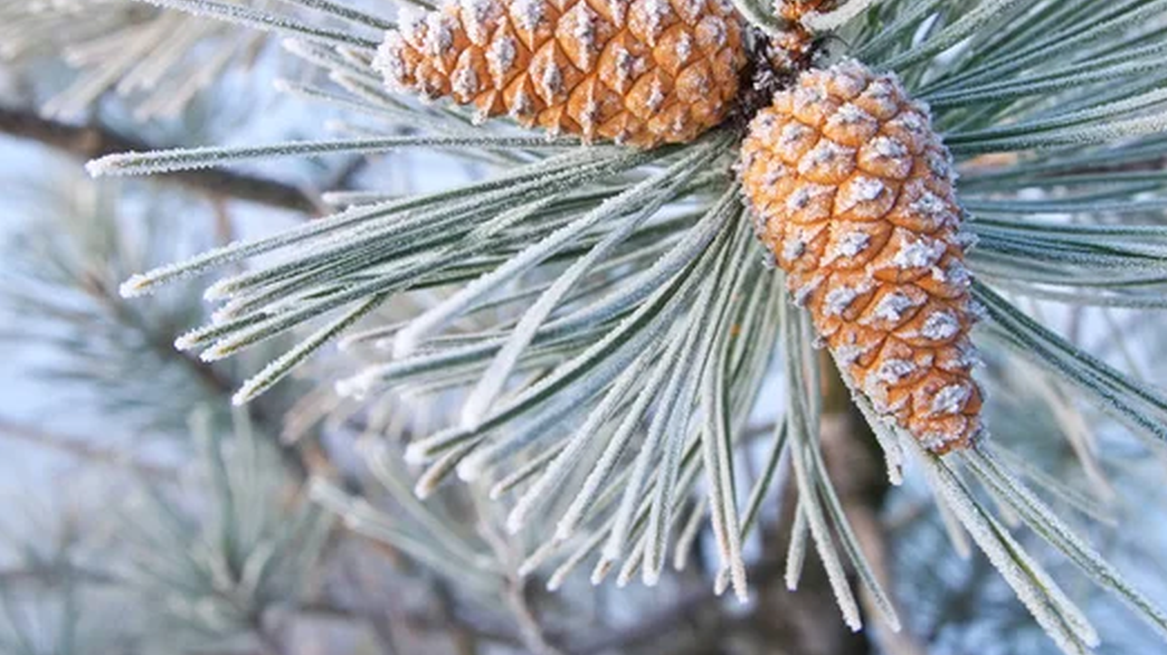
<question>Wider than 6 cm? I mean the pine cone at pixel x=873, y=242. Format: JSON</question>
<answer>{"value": false}</answer>
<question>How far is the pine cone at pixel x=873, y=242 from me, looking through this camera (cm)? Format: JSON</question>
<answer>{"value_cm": 26.6}</answer>
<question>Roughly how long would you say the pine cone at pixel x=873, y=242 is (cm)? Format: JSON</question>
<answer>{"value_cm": 6.2}</answer>
